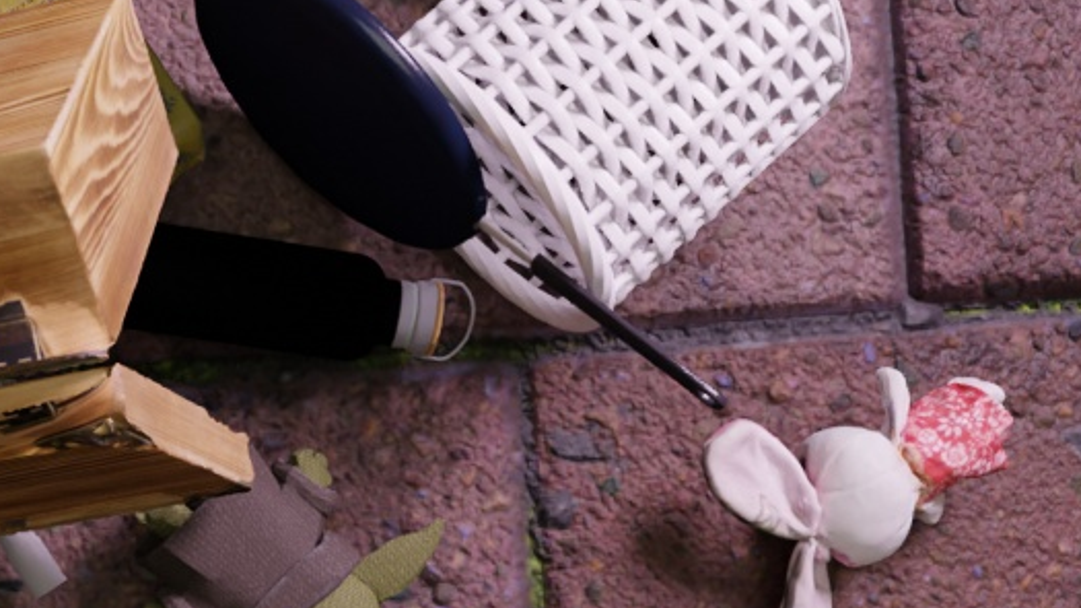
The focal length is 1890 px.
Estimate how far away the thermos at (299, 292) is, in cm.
106.2
